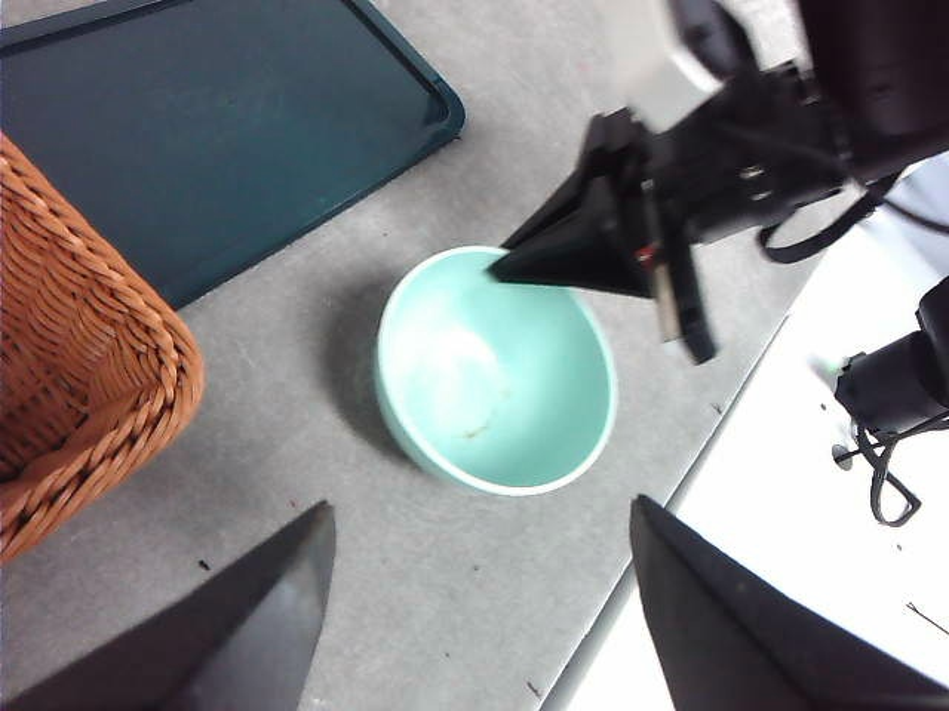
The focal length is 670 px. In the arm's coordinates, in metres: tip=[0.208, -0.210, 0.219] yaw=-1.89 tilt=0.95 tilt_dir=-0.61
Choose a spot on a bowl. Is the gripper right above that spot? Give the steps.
Bowl: pixel (497, 378)
Where the gripper would land: (311, 656)
Gap right in the image ≈ 0.079 m
Gap up in the image ≈ 0.142 m
Image right, in the arm's axes = (cos(yaw), sin(yaw)) = (cos(-1.89), sin(-1.89)) = (-0.314, -0.949)
Image up, in the arm's axes = (-sin(yaw), cos(yaw)) = (0.949, -0.314)
Move = gap right * image right + gap up * image up = 0.079 * (-0.314, -0.949) + 0.142 * (0.949, -0.314) = (0.110, -0.120) m
Goal = tip + move = (0.208, -0.210) + (0.110, -0.120) = (0.318, -0.330) m
Length of the move = sqrt(0.110^2 + (-0.120)^2) = 0.163 m
Lined up (within 0.02 m)? 0.163 >= 0.02, so no
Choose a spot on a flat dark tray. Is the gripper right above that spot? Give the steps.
Flat dark tray: pixel (224, 120)
Where the gripper would land: (311, 656)
Gap right in the image ≈ -0.085 m
Gap up in the image ≈ 0.261 m
Image right, in the arm's axes = (cos(yaw), sin(yaw)) = (cos(-1.89), sin(-1.89)) = (-0.314, -0.949)
Image up, in the arm's axes = (-sin(yaw), cos(yaw)) = (0.949, -0.314)
Move = gap right * image right + gap up * image up = -0.085 * (-0.314, -0.949) + 0.261 * (0.949, -0.314) = (0.274, -0.001) m
Goal = tip + move = (0.208, -0.210) + (0.274, -0.001) = (0.482, -0.211) m
Length of the move = sqrt(0.274^2 + (-0.001)^2) = 0.274 m
Lined up (within 0.02 m)? 0.274 >= 0.02, so no
